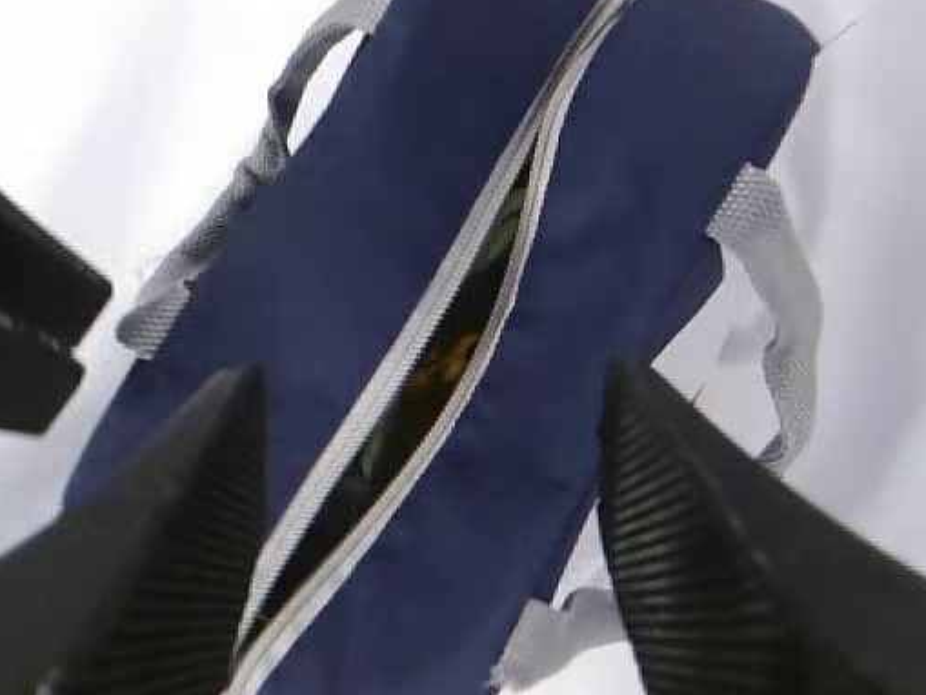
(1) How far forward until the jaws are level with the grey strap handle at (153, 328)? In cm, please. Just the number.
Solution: 11.3
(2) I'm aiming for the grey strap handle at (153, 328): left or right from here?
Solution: left
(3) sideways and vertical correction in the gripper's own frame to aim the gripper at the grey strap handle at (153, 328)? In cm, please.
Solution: left by 7.2, down by 4.9
